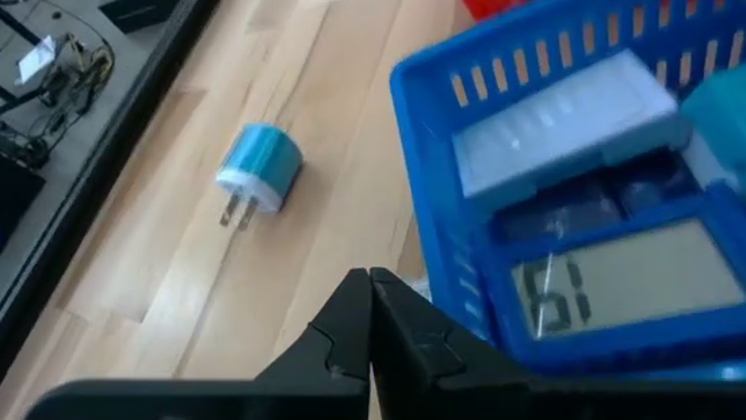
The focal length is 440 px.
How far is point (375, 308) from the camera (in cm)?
8.5
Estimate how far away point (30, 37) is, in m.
3.126
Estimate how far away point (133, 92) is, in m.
0.329
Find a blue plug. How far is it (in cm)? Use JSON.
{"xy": [257, 171], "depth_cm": 20.5}
